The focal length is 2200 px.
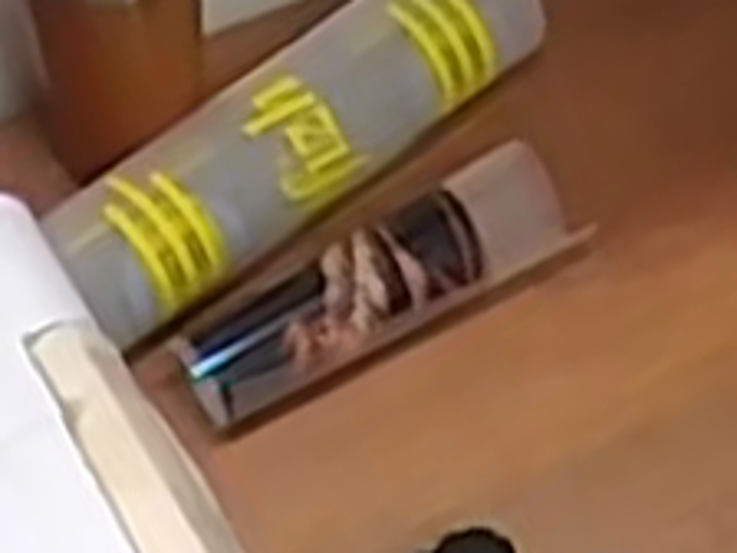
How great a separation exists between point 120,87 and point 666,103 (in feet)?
0.806

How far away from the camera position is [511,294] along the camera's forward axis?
3.106ft

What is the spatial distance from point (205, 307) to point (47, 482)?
0.241 meters

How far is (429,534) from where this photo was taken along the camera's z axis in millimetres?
872

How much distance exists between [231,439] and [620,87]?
9.87 inches

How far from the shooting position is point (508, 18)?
1007 mm

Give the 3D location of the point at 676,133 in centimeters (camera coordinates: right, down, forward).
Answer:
(13.7, -6.4, 99.1)

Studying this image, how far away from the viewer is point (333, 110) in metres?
0.985

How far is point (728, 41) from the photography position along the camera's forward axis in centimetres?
102.0

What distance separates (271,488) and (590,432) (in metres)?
0.132

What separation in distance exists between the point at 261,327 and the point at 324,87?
0.139m

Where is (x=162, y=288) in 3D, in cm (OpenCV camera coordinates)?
(-8.4, 0.5, 90.2)

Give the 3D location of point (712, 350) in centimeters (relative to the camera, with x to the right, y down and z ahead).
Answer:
(14.5, 3.1, 93.2)

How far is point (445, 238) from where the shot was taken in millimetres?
924

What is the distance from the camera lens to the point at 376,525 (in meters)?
0.875

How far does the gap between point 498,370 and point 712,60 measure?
0.630 ft

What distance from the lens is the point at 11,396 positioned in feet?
2.286

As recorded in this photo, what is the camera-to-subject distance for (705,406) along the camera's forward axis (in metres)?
0.912
